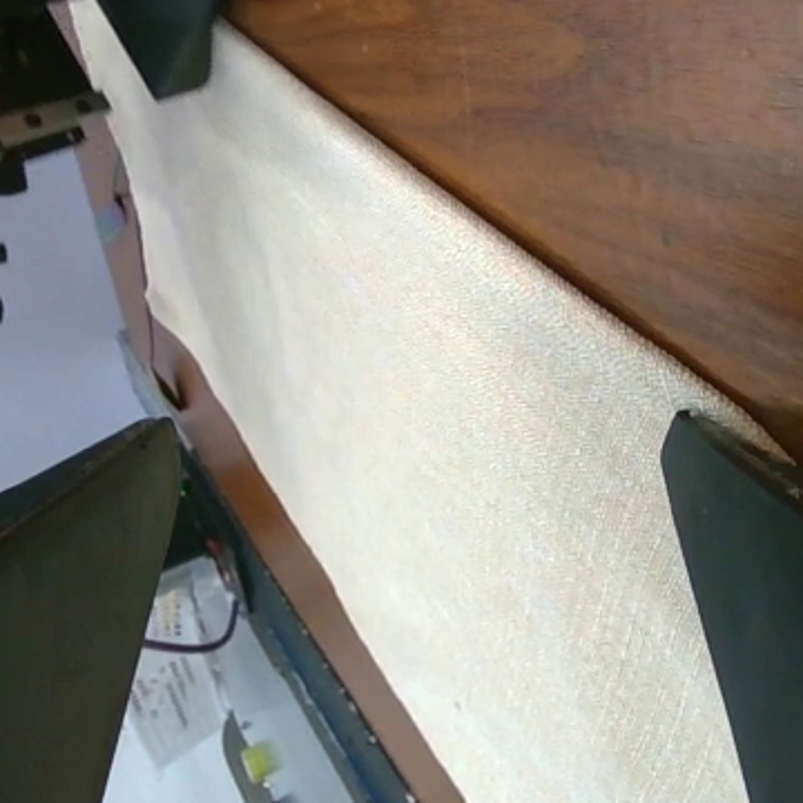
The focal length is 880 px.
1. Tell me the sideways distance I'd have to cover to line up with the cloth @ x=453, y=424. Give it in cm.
Right by 0.8 cm
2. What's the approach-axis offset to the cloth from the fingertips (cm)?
5.0 cm
